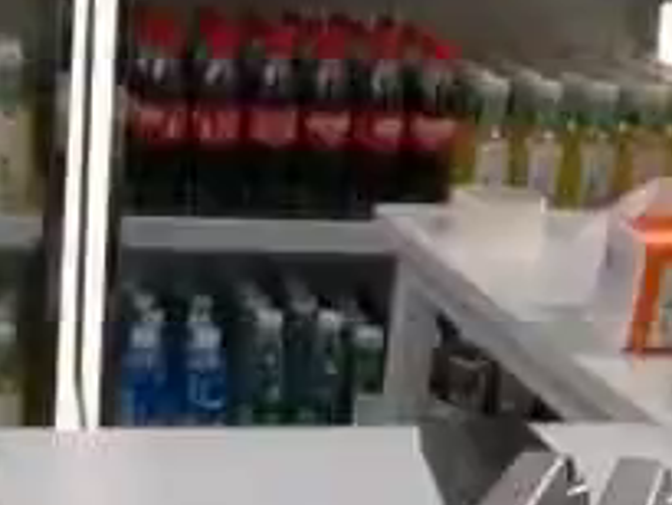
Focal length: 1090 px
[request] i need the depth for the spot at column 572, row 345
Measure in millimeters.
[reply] 850 mm
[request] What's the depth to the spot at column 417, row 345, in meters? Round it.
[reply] 1.26 m
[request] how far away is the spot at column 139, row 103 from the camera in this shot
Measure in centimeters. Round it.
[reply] 131 cm
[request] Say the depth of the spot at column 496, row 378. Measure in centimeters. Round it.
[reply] 152 cm
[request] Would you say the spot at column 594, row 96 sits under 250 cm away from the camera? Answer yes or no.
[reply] yes
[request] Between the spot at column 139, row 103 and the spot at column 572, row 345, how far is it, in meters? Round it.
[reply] 0.67 m
